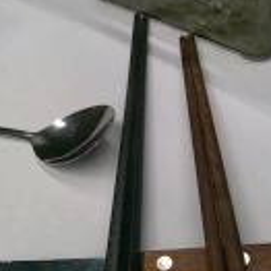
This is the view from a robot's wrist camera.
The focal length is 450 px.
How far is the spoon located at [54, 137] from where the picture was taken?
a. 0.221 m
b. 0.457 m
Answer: a. 0.221 m
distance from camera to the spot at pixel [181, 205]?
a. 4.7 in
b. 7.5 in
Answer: b. 7.5 in
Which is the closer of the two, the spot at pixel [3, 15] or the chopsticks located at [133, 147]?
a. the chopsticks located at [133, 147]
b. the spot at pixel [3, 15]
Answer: a. the chopsticks located at [133, 147]
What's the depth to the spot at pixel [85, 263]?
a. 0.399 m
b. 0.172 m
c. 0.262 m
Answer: b. 0.172 m
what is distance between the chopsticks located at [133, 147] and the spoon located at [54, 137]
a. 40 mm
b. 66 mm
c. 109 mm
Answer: a. 40 mm
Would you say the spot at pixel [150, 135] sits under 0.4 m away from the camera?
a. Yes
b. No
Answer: a. Yes
